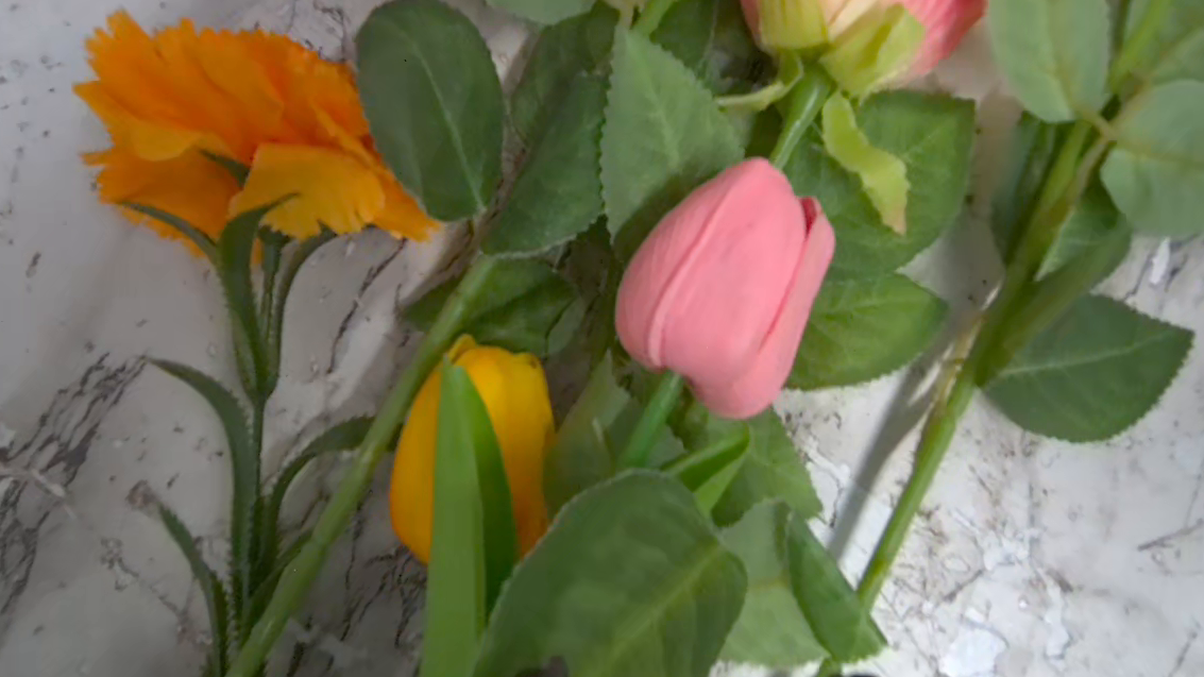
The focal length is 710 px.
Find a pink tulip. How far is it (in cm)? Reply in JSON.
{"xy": [722, 282], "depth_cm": 12.8}
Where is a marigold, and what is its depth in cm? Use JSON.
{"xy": [205, 100], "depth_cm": 14.2}
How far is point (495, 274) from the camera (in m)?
0.155
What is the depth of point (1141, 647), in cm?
16.8
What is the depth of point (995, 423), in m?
0.176
